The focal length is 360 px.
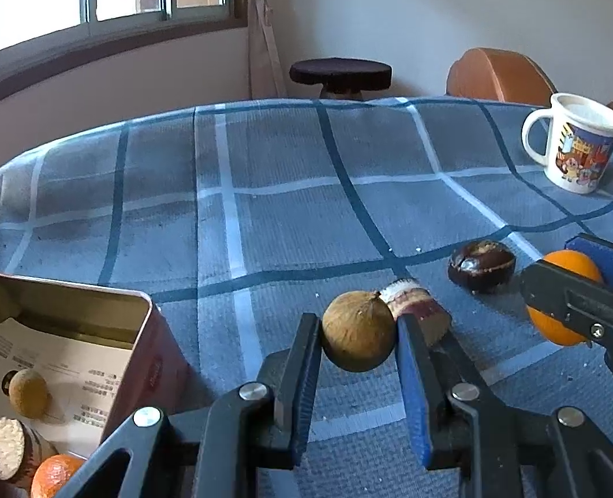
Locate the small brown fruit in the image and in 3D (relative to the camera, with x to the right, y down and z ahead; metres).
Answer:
(358, 337), at (0.016, 0.028, 0.107)

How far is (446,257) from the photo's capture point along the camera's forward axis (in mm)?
240

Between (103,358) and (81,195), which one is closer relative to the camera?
(103,358)

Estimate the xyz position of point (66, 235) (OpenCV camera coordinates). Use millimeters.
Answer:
(-215, -9, 263)

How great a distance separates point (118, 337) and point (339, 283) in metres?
0.141

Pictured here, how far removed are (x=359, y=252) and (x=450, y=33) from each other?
238.3 cm

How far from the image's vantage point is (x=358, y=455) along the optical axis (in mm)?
134

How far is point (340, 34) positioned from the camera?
2.154m

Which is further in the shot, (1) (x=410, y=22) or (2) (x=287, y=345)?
(1) (x=410, y=22)

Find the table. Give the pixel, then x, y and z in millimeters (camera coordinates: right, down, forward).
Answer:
[294,193], at (-11, -47, 298)

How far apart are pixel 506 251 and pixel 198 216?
0.753ft

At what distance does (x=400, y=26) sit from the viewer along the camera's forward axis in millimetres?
1999

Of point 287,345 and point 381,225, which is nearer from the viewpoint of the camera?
point 287,345

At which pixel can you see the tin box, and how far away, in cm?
(62, 331), 18.6 cm

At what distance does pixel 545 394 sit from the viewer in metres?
0.144

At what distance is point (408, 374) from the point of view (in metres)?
0.090

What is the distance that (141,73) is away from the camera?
130.2 cm

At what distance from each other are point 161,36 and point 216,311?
5.405ft

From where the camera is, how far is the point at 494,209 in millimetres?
284

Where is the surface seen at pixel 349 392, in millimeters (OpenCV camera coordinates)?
(19, 69, 160)
